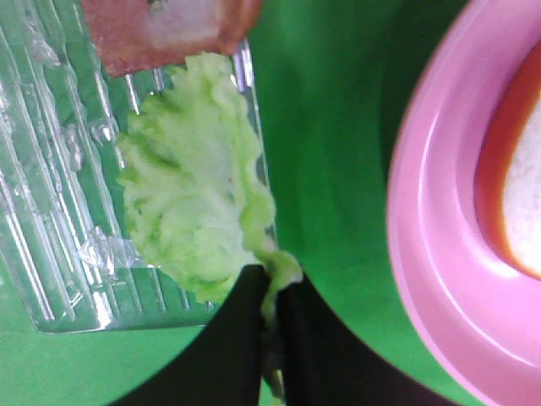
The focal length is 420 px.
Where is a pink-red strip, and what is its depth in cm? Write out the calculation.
Location: (161, 33)
Edge pixels: (91, 38), (244, 38)
Size in pixels = 244 - 91 = 153 px
Real size ≈ 5.4 cm
Depth = focal length · real size / size in pixels = 420 · 5.4 / 153 = 14.8 cm
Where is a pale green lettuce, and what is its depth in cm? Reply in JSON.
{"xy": [190, 190], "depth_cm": 15.1}
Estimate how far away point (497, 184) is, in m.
0.141
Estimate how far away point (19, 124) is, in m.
0.163
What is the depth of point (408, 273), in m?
0.146
